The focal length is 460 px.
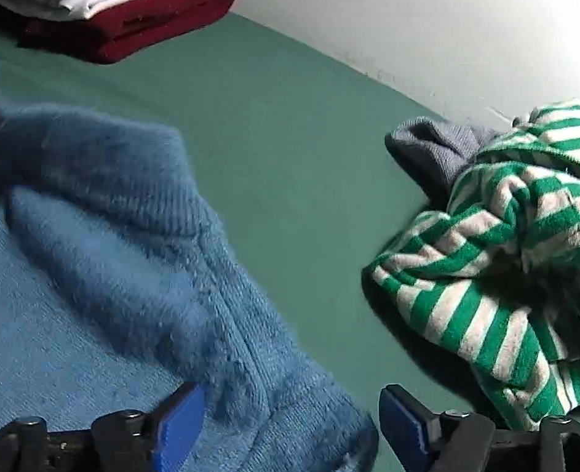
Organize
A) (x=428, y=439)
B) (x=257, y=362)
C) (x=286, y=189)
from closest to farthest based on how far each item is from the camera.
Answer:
(x=428, y=439), (x=257, y=362), (x=286, y=189)

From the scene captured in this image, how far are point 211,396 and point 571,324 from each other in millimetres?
186

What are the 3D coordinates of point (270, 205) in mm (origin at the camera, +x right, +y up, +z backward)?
(-11, 17, -258)

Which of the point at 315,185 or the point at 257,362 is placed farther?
the point at 315,185

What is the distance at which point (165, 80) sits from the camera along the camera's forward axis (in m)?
0.32

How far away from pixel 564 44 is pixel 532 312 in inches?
10.90

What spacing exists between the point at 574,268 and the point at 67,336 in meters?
0.22

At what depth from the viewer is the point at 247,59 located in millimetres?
380

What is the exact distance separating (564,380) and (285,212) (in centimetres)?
18.2

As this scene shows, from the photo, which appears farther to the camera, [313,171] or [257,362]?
[313,171]

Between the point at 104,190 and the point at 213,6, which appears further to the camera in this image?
the point at 213,6

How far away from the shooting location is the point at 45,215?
16.2 cm

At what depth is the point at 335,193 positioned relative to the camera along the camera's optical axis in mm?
284

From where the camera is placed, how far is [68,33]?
294 mm

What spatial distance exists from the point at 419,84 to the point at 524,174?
0.823ft

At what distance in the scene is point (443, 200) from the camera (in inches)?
12.36

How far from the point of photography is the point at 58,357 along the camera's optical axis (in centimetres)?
14.0

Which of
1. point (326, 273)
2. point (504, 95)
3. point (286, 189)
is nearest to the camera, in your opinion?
point (326, 273)

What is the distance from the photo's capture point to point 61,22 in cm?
28.6

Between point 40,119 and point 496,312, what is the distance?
8.56 inches

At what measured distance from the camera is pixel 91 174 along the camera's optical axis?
16.1cm

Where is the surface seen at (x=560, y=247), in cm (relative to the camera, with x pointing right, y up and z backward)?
(12.1, -0.3, -18.0)

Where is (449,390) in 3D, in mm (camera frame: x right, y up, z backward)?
(79, -75, -207)
